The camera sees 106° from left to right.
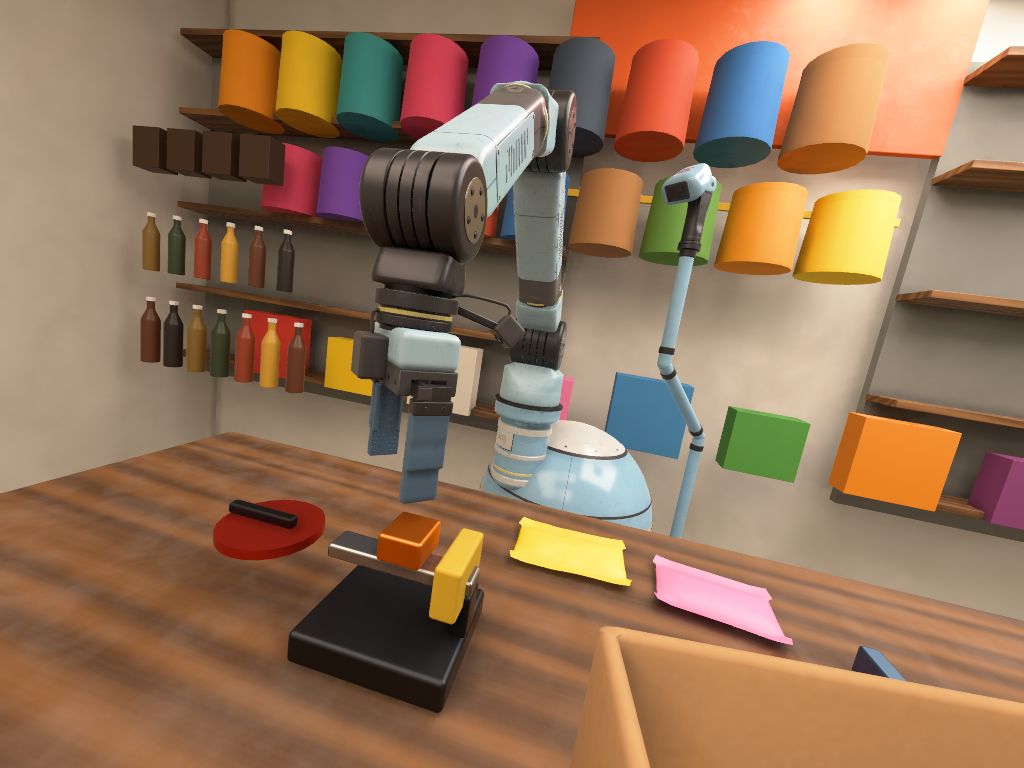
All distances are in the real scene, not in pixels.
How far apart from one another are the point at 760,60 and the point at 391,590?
183.8cm

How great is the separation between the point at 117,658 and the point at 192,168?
2.026 m

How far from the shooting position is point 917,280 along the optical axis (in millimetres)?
1502

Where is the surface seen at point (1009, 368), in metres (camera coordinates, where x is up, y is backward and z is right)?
(0.059, -1.479, 1.890)

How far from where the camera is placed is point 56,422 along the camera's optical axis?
1.681 metres

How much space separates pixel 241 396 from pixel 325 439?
23.91 inches

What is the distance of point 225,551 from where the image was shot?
29.1 centimetres

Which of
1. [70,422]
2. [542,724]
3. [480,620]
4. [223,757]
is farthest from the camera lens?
[70,422]

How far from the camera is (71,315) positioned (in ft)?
5.465

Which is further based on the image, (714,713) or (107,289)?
(107,289)

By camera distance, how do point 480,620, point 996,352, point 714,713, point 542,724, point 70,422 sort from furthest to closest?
1. point 70,422
2. point 996,352
3. point 480,620
4. point 542,724
5. point 714,713

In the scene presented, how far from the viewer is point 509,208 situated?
1553 mm

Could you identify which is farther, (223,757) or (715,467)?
(715,467)

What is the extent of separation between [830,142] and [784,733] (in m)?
1.738

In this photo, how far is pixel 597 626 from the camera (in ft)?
1.182

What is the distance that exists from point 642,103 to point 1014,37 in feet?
4.742

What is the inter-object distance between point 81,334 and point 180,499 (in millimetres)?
1987

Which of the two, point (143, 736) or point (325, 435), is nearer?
point (143, 736)

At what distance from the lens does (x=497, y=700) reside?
276mm

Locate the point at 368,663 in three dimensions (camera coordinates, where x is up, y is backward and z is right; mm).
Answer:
(-190, -264, -97)

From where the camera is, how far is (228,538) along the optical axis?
0.298 meters

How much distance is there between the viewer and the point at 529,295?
882mm

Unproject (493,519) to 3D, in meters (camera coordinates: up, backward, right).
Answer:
(-0.182, -0.523, -0.025)
